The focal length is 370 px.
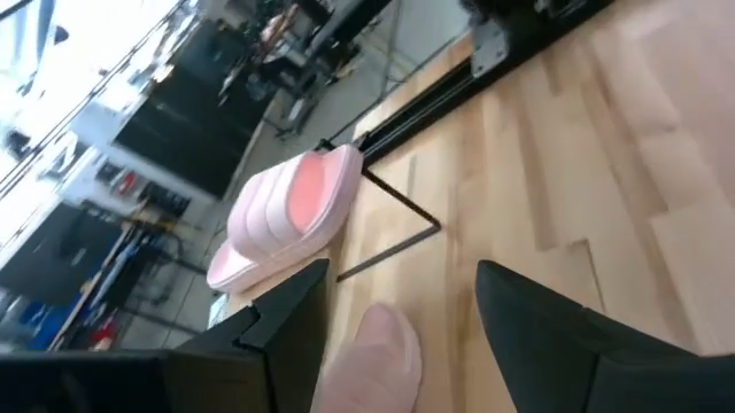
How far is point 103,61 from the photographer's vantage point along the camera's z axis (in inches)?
169.72

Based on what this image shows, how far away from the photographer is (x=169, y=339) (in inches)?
124.55

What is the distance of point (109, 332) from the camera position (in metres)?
2.662

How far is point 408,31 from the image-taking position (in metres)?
3.488

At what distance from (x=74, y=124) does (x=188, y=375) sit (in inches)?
225.13

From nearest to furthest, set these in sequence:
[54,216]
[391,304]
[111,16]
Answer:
[391,304], [54,216], [111,16]

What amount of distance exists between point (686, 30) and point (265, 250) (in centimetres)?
41.9

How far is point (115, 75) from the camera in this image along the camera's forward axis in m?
4.411

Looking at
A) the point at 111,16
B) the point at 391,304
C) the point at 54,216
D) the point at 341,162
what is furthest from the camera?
the point at 111,16

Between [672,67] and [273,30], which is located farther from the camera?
[273,30]

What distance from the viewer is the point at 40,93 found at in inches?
163.88

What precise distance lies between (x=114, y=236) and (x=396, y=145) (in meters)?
2.842

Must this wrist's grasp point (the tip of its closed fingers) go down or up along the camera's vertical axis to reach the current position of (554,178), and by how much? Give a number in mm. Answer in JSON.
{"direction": "up", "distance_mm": 49}

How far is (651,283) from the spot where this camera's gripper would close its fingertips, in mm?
230

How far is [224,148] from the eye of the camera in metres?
5.227

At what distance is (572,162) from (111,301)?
10.340ft

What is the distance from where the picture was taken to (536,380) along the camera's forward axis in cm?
7.5

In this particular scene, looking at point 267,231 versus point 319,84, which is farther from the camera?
point 319,84

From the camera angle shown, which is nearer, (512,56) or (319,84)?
(512,56)

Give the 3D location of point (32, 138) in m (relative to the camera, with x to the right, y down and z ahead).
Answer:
(-3.857, -0.820, 4.201)

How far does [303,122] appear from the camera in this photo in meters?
4.625

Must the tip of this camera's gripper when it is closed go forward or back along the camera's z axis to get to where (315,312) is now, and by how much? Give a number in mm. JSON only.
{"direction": "back", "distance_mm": 23}

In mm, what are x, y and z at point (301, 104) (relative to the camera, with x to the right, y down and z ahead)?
(-837, -1268, 4486)

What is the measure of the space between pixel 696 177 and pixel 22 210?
5.549 m

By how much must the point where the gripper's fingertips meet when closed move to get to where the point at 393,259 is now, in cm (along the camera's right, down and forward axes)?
(1.9, 4.5, 37.2)

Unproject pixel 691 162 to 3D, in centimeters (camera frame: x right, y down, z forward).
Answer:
(23.4, -3.5, 26.8)

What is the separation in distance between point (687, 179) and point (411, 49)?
10.699 feet
